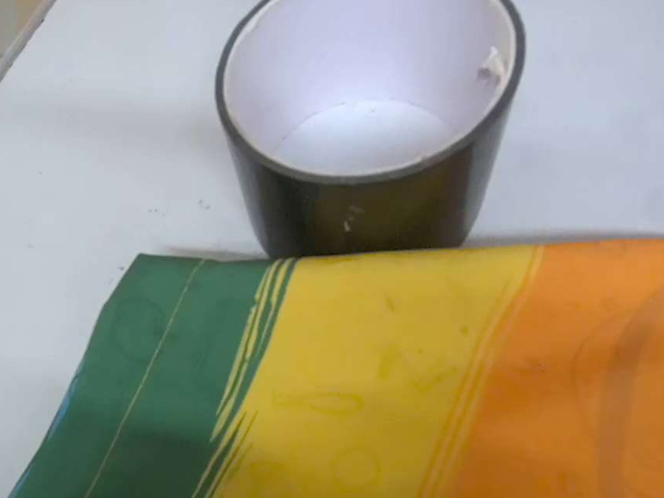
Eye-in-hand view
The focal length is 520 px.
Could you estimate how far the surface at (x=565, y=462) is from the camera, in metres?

0.136 metres.

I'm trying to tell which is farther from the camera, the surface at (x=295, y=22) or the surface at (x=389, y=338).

The surface at (x=295, y=22).

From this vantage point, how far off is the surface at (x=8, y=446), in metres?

0.151 metres.

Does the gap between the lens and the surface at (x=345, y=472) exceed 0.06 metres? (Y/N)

Y.

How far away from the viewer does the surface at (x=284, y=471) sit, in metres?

0.140 metres.

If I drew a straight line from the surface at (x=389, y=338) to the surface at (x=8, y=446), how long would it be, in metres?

0.129 metres.

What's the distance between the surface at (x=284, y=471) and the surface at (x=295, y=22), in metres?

0.136 metres.

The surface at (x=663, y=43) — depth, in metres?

0.227 metres.

